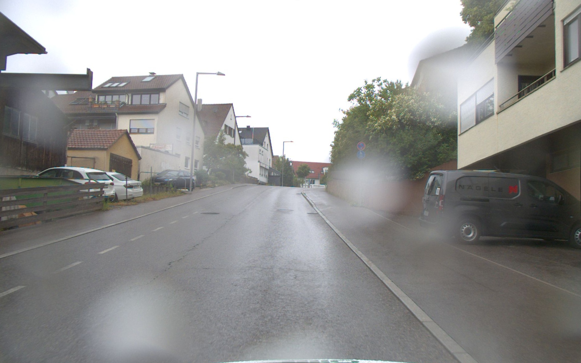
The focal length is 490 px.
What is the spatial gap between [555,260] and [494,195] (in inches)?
119

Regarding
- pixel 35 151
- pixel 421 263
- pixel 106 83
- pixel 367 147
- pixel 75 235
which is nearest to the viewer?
pixel 421 263

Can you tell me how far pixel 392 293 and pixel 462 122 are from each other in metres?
16.3

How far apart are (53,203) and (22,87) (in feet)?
17.0

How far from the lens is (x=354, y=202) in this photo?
84.2 ft

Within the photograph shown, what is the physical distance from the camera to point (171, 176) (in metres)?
34.2

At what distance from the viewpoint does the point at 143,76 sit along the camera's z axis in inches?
2097

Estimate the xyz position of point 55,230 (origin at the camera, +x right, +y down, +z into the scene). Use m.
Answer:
(-6.03, 1.24, 12.27)

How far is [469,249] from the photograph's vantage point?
418 inches

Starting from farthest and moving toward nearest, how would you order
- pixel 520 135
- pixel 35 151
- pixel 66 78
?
pixel 35 151, pixel 66 78, pixel 520 135

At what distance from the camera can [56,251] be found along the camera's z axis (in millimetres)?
9186

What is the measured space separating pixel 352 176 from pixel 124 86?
101ft

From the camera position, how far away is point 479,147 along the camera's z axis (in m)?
18.8

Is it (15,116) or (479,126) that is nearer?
(479,126)

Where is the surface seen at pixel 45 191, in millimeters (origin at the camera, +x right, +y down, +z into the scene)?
(-8156, 414, 15966)

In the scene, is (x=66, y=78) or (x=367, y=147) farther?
(x=367, y=147)

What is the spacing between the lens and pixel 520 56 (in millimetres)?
16397

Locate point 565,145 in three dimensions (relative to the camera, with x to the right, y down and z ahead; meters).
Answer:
(8.54, -1.01, 15.42)

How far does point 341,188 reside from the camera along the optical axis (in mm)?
35200

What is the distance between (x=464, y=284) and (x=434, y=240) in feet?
18.5

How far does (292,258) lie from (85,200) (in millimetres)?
10295

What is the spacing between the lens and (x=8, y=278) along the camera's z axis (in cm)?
388

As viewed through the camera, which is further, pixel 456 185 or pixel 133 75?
pixel 133 75
